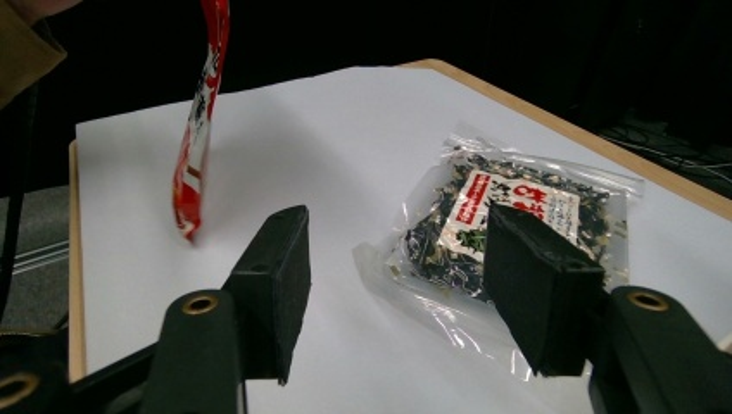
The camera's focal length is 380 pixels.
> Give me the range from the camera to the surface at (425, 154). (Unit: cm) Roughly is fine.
42 centimetres.
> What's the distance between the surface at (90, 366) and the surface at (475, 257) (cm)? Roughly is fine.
27 centimetres.
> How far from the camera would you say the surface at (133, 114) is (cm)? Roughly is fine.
48 centimetres.
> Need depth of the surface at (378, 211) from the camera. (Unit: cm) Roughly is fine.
34 centimetres.
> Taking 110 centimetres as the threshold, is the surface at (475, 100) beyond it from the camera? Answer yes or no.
No.
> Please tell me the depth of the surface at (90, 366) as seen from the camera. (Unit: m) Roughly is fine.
0.23 metres.
